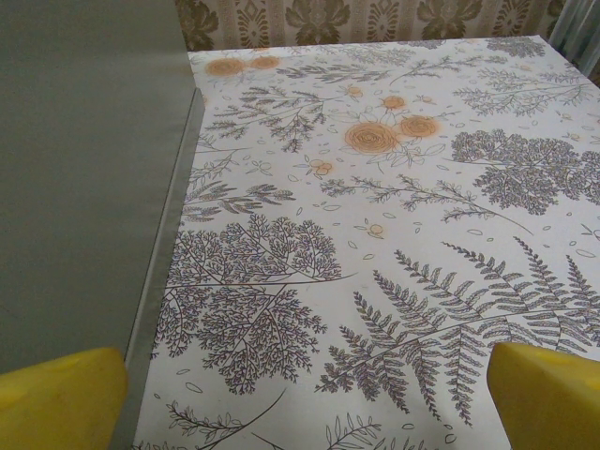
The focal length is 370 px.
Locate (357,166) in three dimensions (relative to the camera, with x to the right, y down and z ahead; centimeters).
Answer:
(3.9, -4.2, 26.2)

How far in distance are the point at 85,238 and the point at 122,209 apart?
32 mm

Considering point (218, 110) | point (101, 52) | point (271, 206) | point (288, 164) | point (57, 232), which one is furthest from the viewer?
point (218, 110)

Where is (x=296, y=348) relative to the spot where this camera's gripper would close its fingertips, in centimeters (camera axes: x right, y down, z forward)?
(-0.4, 2.4, 8.2)

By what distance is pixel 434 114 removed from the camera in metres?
0.302

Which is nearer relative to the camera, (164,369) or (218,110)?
(164,369)

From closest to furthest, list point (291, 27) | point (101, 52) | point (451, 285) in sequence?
point (101, 52), point (451, 285), point (291, 27)

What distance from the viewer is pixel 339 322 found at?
18.4cm

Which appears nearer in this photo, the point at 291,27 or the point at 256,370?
the point at 256,370

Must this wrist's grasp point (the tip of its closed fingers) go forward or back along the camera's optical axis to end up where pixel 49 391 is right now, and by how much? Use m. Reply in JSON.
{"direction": "back", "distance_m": 0.024}

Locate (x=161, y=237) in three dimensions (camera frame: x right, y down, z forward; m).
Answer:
(-0.079, 0.007, 0.204)

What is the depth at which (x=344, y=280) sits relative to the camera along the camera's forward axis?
0.200m

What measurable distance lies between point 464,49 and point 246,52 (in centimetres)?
23.1

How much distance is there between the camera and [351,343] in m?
0.177

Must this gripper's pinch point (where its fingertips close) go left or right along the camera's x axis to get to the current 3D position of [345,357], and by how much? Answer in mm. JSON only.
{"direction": "right", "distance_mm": 19}

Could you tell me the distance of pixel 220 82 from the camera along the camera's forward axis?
13.71 inches

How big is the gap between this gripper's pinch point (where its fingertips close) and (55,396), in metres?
0.054

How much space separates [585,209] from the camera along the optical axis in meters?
0.229

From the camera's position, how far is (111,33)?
167mm

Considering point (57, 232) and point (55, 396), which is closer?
point (55, 396)

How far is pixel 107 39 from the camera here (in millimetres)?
163

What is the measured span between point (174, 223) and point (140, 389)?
0.097m

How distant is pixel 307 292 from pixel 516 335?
4.11 inches

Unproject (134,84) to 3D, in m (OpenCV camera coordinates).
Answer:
(-0.087, -0.072, 0.187)

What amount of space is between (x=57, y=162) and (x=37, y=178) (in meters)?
0.012

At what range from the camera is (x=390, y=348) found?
17.4 cm

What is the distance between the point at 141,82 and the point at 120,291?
0.368 feet
